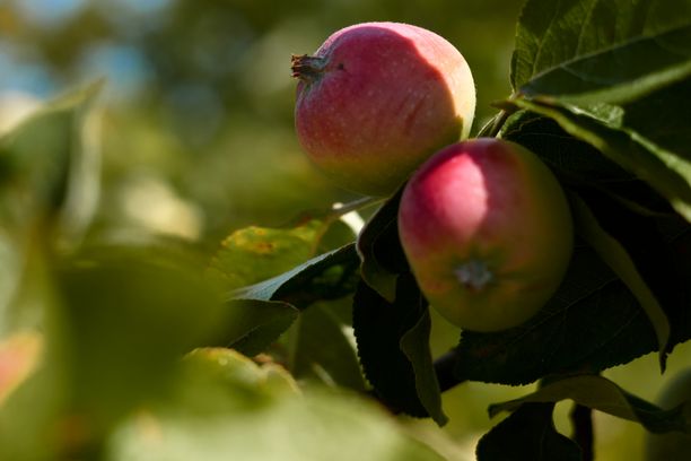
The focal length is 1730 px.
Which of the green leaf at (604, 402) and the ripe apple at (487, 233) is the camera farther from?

the green leaf

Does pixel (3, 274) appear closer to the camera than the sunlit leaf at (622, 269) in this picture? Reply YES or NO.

YES

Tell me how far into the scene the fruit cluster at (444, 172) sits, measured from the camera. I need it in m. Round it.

The fruit cluster at (444, 172) sits about 0.52 metres away.

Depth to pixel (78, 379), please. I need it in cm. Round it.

Pixel (78, 379) sits about 41 centimetres away.

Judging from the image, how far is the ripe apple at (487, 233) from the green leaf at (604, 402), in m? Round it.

0.11 metres or so.

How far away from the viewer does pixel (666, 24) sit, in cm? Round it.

It's roughly 53 centimetres from the lens.

